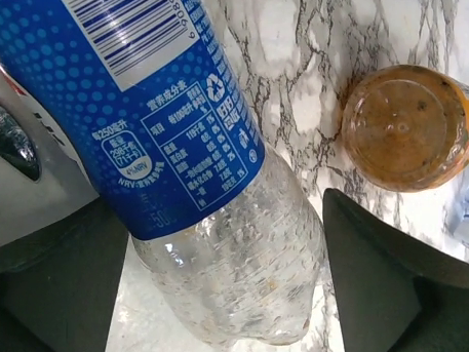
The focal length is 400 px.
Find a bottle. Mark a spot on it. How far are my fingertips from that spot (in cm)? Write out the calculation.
Where the fingertips would meet: at (226, 197), depth ≈ 14.9 cm
Bottle: at (418, 125), depth ≈ 18.8 cm
Ahead = object depth - fingertip depth = 18.8 - 14.9 = 3.9 cm
Right of the fingertips ≈ 8.8 cm
Down from the fingertips ≈ -2.9 cm
Straight-line distance = √(ahead² + right² + down²) = √(3.9² + 8.8² + (-2.9)²) = 10.1 cm
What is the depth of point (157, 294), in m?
0.169
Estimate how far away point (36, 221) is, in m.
0.136
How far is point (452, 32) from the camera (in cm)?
28.8
